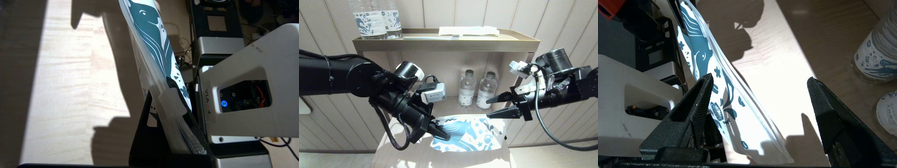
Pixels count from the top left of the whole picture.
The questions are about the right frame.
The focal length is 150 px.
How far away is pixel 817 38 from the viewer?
0.300m

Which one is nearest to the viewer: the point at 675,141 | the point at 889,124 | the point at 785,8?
the point at 675,141

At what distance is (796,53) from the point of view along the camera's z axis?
299 millimetres

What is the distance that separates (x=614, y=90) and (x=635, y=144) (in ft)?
0.369

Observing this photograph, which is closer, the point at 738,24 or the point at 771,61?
the point at 771,61

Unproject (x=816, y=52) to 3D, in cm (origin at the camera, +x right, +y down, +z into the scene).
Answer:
(13.1, -6.0, 29.1)

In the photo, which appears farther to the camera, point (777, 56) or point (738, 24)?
point (738, 24)

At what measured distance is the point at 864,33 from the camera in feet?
0.921

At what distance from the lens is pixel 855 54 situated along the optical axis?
9.53 inches

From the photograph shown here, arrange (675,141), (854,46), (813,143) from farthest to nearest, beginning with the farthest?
(854,46) → (813,143) → (675,141)

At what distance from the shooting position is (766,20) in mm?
345

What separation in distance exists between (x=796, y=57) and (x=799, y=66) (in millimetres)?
20

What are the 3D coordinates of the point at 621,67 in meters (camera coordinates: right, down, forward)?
(-0.238, -0.030, 0.280)

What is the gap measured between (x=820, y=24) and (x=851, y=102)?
167mm

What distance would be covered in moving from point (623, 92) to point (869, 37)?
401mm

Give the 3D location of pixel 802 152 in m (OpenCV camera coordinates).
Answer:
(0.087, 0.112, 0.242)

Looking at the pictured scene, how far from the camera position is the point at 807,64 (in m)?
0.287

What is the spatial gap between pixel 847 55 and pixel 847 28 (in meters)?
0.061

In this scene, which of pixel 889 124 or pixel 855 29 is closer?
pixel 889 124

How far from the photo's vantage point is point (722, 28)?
1.221 ft

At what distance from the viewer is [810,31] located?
1.013 feet

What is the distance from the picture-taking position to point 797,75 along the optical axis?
285mm

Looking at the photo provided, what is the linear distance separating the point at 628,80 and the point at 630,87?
1.6cm
